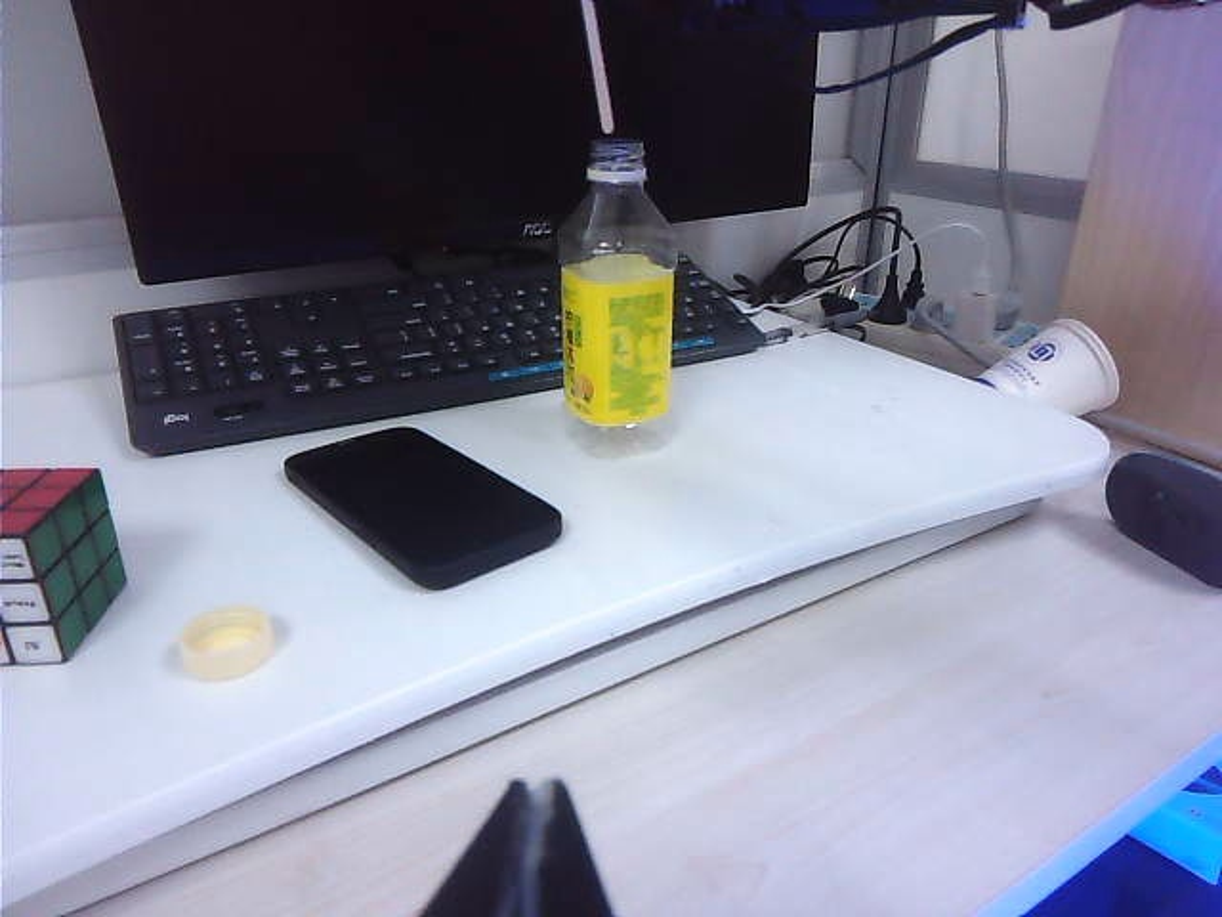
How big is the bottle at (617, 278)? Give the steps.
Real size ~ 16.1 cm
Edge pixels: (617, 140), (617, 436)
Size in the image = 436 - 140 = 296 px
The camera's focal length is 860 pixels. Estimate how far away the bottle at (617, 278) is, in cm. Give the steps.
Distance = focal length * real size / size in the image = 860 * 16.1 / 296 = 46.8 cm
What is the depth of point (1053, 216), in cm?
83.6
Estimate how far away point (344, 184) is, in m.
0.590
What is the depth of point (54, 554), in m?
0.332
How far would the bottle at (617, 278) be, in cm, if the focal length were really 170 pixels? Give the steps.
Distance = focal length * real size / size in the image = 170 * 16.1 / 296 = 9.2 cm
